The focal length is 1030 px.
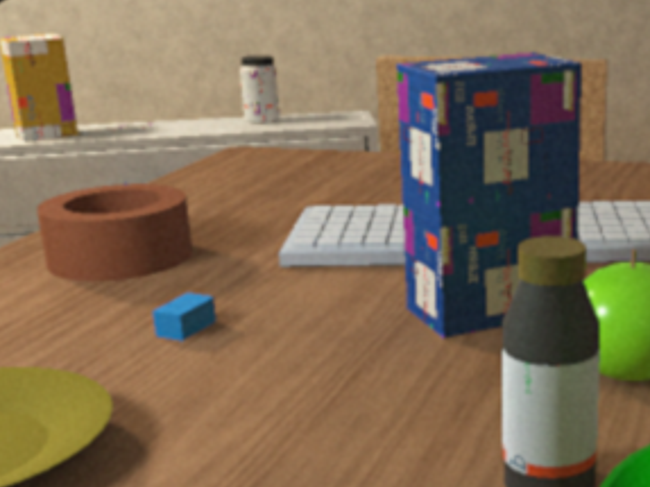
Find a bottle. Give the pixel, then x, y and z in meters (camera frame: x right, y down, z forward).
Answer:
[551,377], at (0.099, 0.059, 0.439)

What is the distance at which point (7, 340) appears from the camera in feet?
2.33

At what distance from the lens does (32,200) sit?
190.8 cm

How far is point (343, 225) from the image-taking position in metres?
0.86

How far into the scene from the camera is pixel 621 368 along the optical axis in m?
0.55

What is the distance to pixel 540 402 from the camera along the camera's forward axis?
0.44 meters

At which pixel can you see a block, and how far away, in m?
(184,315), 0.686 m

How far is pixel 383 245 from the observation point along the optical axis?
0.81m

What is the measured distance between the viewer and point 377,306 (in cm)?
72.3
